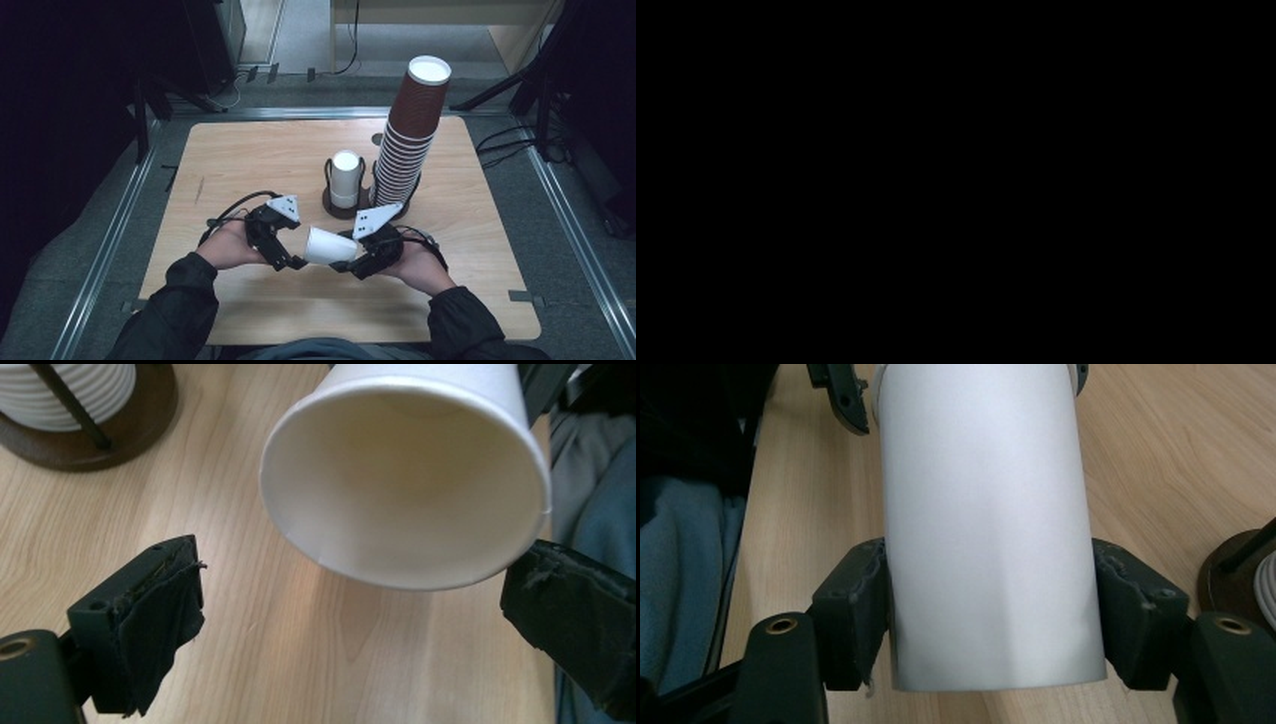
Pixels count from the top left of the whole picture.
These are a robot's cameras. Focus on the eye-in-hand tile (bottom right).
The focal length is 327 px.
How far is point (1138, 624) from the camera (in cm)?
6.7
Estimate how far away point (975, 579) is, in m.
0.07
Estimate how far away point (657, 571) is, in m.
0.17
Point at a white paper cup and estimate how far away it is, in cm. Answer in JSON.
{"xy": [989, 527], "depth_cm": 7.4}
